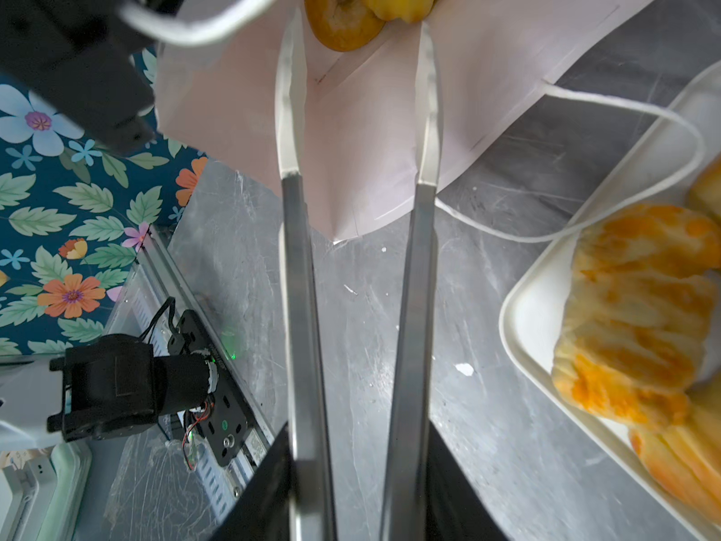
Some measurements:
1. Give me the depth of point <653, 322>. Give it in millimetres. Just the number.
152
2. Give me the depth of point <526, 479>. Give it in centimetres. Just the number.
21.1
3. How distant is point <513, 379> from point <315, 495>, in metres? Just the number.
0.195
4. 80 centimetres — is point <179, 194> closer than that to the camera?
Yep
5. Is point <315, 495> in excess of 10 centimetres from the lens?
Nope
